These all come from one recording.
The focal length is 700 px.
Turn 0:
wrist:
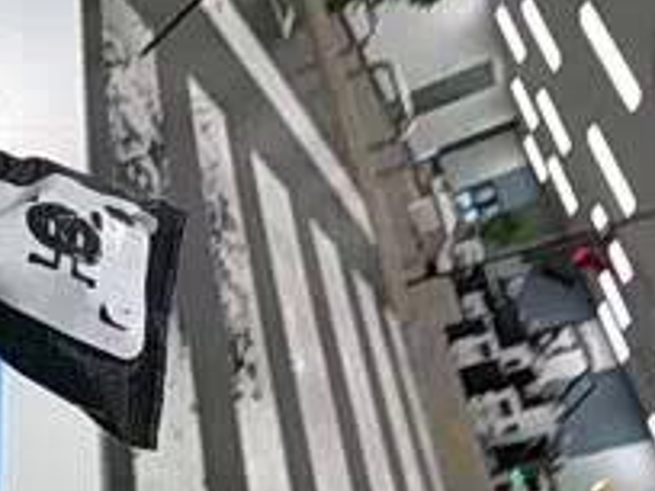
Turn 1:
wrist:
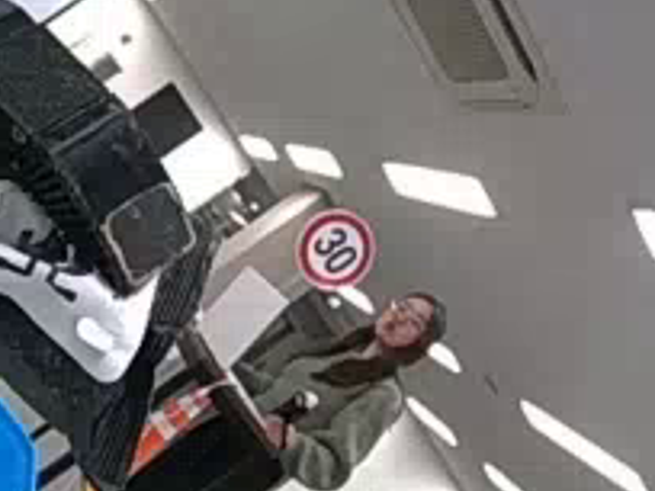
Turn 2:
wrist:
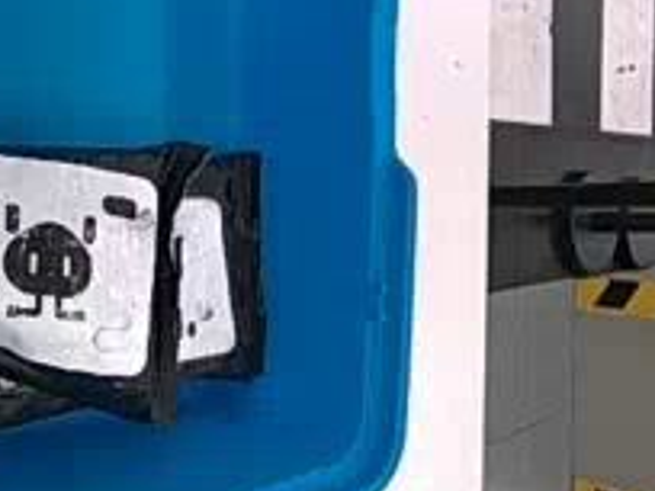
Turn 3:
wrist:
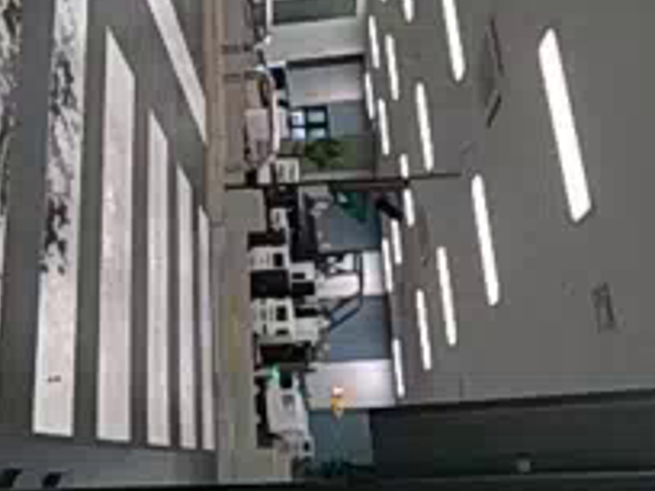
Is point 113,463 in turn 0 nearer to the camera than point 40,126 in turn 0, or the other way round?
I'd say point 40,126 in turn 0.
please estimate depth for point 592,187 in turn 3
I'd estimate 4.5 meters.
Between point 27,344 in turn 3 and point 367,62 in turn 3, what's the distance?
Approximately 8.4 meters.
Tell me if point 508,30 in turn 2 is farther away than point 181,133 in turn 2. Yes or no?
Yes.
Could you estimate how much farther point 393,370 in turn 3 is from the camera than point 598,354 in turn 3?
5.3 meters.
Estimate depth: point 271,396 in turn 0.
That's 2.9 meters.
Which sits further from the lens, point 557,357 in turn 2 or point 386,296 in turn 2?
The more distant is point 557,357 in turn 2.
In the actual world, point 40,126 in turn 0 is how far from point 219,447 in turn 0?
Estimated: 2.0 meters.
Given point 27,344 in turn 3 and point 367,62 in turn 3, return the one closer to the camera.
That would be point 27,344 in turn 3.
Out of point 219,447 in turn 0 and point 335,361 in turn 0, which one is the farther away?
Point 335,361 in turn 0, I'd say.
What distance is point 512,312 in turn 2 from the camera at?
About 2.0 meters.
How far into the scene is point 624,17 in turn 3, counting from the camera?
The depth is 4.0 meters.
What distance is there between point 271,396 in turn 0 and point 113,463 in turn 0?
About 1.3 meters, straight-line.
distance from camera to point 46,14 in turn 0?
That's 0.6 meters.
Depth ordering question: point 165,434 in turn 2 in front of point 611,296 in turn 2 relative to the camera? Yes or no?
Yes.
